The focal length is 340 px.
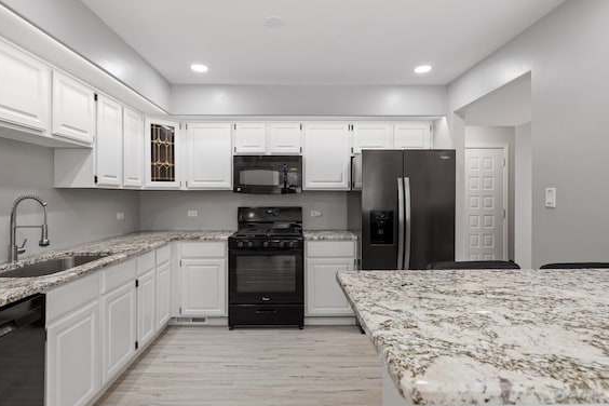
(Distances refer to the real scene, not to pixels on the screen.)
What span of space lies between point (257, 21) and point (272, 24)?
4.2 inches

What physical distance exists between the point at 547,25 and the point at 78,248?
3700 mm

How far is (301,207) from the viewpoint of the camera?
4069mm

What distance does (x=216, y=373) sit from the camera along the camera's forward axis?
257cm

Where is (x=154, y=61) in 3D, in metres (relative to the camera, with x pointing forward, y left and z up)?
(2.94, 1.33, 1.26)

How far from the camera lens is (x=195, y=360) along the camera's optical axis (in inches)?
109

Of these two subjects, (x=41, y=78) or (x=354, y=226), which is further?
(x=354, y=226)

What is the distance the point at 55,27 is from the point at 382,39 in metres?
2.12

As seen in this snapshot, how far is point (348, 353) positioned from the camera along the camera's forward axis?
2.91m

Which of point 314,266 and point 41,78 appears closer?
point 41,78

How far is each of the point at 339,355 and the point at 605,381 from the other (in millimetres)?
2521

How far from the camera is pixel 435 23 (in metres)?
2.34

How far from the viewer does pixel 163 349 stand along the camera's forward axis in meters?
2.95

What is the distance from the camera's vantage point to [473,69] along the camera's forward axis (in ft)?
10.3

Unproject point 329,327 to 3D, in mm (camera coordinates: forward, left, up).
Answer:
(3493, -257, -1275)

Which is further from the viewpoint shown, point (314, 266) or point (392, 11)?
point (314, 266)

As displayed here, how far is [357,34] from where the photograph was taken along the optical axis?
2.48 m

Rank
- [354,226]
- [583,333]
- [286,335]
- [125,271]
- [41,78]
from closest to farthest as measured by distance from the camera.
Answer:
[583,333] < [41,78] < [125,271] < [286,335] < [354,226]

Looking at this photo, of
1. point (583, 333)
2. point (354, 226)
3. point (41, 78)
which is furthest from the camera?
point (354, 226)

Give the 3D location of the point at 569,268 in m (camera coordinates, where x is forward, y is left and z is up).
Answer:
(1.65, -1.27, -0.31)

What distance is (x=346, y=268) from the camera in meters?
3.50

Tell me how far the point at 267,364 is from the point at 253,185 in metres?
1.79

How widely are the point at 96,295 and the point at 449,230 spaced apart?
2.95m
